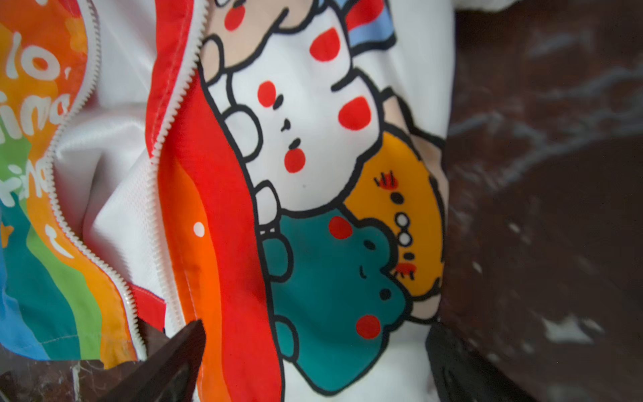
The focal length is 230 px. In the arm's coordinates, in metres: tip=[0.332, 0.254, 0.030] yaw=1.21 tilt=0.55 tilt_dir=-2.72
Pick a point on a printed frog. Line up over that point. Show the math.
Printed frog: pixel (331, 295)
Going straight down, the gripper lands at: (321, 316)
Offset right in the picture ~ 0.005 m
Offset up in the picture ~ 0.010 m
Picture right, in the arm's axes = (cos(yaw), sin(yaw)) = (cos(1.21), sin(1.21)) = (0.353, 0.936)
Picture up, in the arm's axes = (-sin(yaw), cos(yaw)) = (-0.936, 0.353)
Move = offset right * picture right + offset up * picture up = 0.005 * (0.353, 0.936) + 0.010 * (-0.936, 0.353) = (-0.008, 0.008) m
New position = tip + move = (0.332, 0.254) + (-0.008, 0.008) = (0.324, 0.262) m
Distance to move = sqrt((-0.008)**2 + 0.008**2) = 0.011 m
Lined up before moving (within 0.02 m)? 0.011 < 0.02, so yes
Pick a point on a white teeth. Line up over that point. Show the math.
White teeth: pixel (170, 115)
Going straight down, the gripper lands at: (321, 316)
Offset right in the picture ~ -0.089 m
Offset up in the picture ~ 0.094 m
Picture right, in the arm's axes = (cos(yaw), sin(yaw)) = (cos(1.21), sin(1.21)) = (0.353, 0.936)
Picture up, in the arm's axes = (-sin(yaw), cos(yaw)) = (-0.936, 0.353)
Move = offset right * picture right + offset up * picture up = -0.089 * (0.353, 0.936) + 0.094 * (-0.936, 0.353) = (-0.119, -0.050) m
New position = tip + move = (0.332, 0.254) + (-0.119, -0.050) = (0.213, 0.204) m
Distance to move = sqrt((-0.119)**2 + (-0.050)**2) = 0.129 m
Lined up before moving (within 0.02 m)? 0.129 >= 0.02, so no
